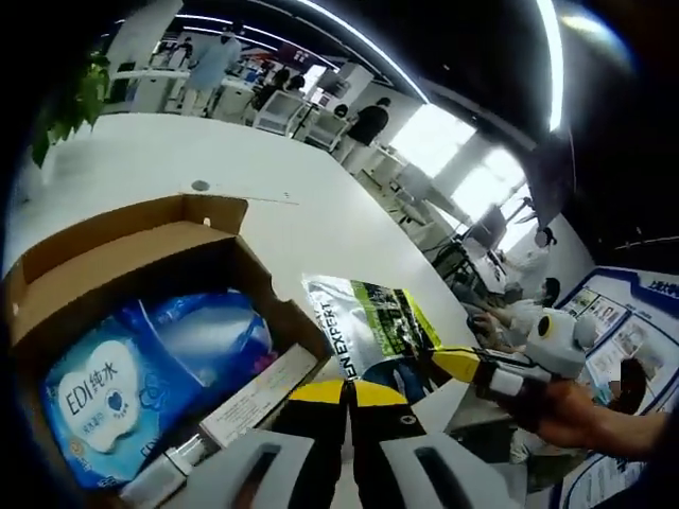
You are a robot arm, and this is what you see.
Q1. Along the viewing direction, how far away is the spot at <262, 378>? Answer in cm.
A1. 15.5 cm

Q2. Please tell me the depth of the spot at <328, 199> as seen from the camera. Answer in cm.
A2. 62.0 cm

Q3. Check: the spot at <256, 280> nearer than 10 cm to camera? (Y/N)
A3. N

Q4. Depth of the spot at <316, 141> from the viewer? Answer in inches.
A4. 107.8 in

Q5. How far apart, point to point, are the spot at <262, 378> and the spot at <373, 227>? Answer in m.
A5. 0.591 m

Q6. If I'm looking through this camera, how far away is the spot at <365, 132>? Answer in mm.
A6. 2633 mm

